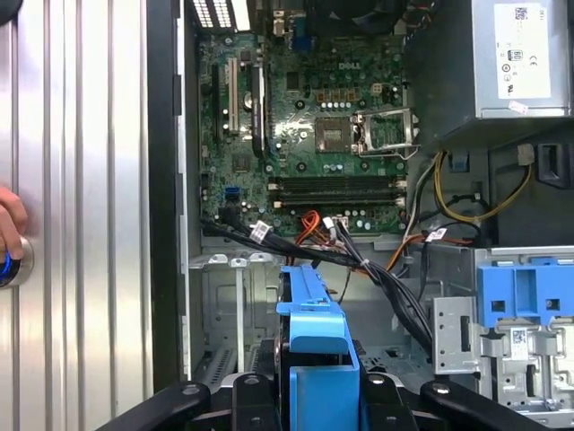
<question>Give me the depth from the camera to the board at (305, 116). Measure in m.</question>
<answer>0.42m</answer>
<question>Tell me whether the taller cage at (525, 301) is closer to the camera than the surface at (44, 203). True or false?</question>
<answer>true</answer>
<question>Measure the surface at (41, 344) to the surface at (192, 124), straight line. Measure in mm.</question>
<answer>328mm</answer>
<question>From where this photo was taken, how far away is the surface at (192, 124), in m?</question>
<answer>0.39m</answer>
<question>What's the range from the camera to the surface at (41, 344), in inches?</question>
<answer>17in</answer>
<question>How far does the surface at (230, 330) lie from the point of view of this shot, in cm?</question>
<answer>43cm</answer>
